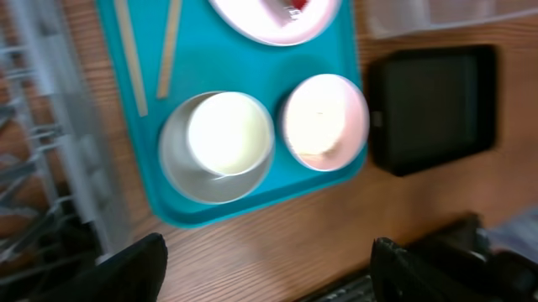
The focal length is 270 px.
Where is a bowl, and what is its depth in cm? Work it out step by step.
Position in the image: (325, 117)
Opposite edges: (318, 75), (332, 170)
Apparent size = sqrt((332 - 318)**2 + (170 - 75)**2) = 96 px
True size ~ 12.4 cm
Depth = focal length * true size / apparent size = 270 * 12.4 / 96 = 34.9 cm
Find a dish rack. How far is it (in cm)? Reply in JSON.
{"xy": [73, 234], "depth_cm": 27.3}
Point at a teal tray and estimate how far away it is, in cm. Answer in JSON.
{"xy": [227, 63], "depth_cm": 32.8}
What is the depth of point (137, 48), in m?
0.289
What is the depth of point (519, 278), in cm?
33.5
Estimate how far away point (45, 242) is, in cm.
26.3
